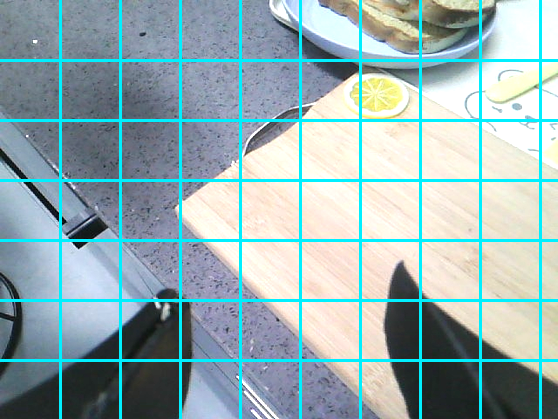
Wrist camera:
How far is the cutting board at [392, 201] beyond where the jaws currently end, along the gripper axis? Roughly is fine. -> around 21 centimetres
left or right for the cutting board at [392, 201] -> right
